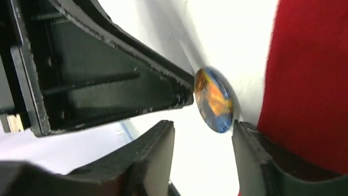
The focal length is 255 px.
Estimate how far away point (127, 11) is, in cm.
24.5
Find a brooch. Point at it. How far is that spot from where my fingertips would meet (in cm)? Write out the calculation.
Where the fingertips would meet: pixel (199, 112), depth: about 14.9 cm
Brooch: pixel (214, 99), depth: about 15.4 cm
Forward = object depth - fingertip depth = 15.4 - 14.9 = 0.5 cm
Right of the fingertips: about 0.9 cm
Down from the fingertips: about -0.7 cm
Total distance = sqrt(forward^2 + right^2 + down^2) = sqrt(0.5^2 + 0.9^2 + (-0.7)^2) = 1.2 cm
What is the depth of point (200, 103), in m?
0.173
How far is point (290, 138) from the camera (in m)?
0.111
